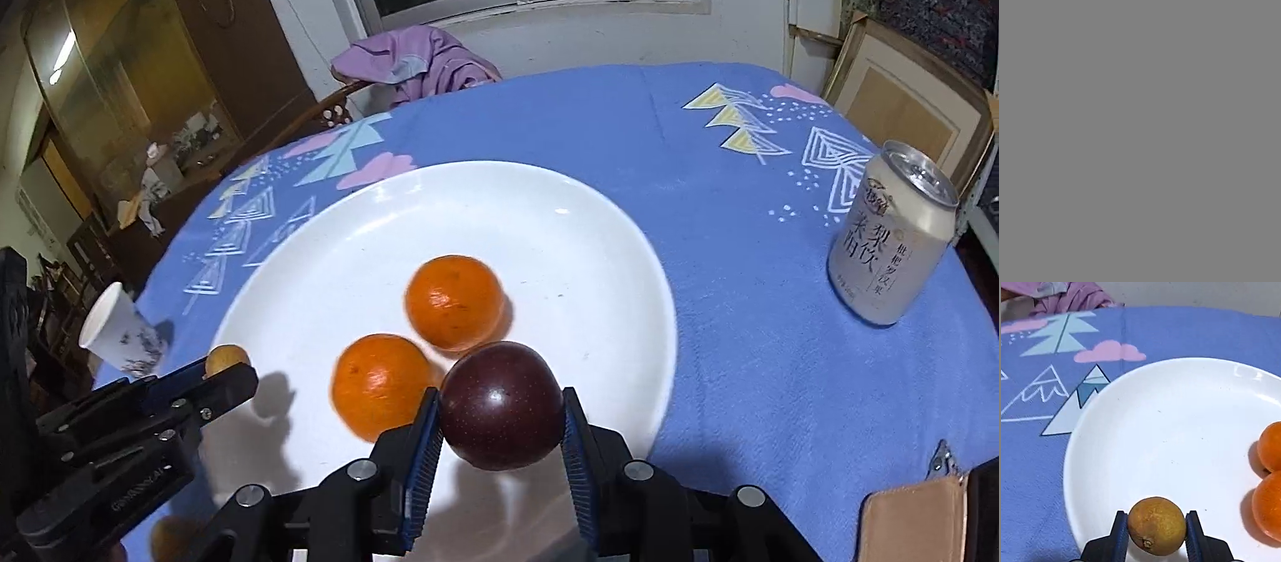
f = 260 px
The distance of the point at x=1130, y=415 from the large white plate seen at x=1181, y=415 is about 1.8 inches.
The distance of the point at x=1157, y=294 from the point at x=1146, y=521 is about 48.8 inches.
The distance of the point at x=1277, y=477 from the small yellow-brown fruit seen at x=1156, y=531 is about 3.4 inches.
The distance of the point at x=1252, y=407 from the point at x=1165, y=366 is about 3.7 inches.
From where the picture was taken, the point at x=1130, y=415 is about 8.1 inches away.
